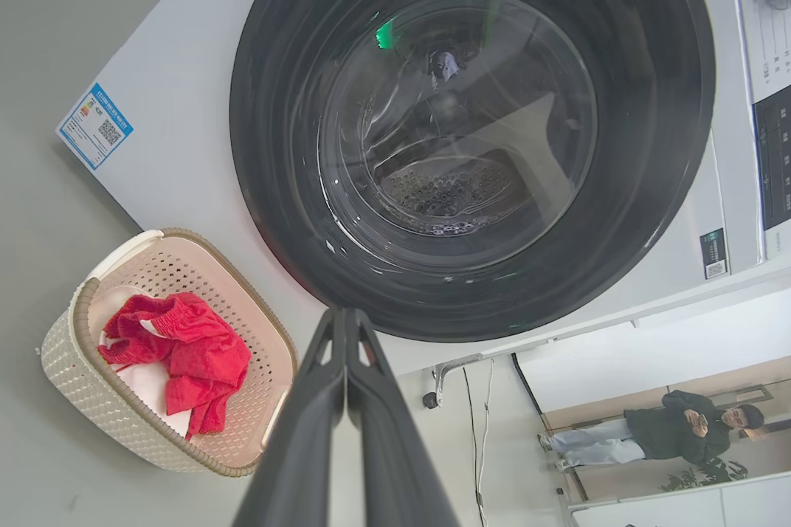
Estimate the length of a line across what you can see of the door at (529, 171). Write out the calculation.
True size ≈ 44.1 cm
Edge pixels: (237, 171), (696, 171)
Size in pixels = 696 - 237 = 459 px
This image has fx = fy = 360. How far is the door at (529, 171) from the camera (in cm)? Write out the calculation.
Distance from the camera = focal length × true size / size in pixels = 360 × 44.1 / 459 = 34.6 cm
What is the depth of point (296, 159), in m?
0.41
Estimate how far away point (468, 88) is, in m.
0.39
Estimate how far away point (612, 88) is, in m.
0.32
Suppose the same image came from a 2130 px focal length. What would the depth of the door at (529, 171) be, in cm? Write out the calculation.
Distance from the camera = focal length × true size / size in pixels = 2130 × 44.1 / 459 = 204.6 cm
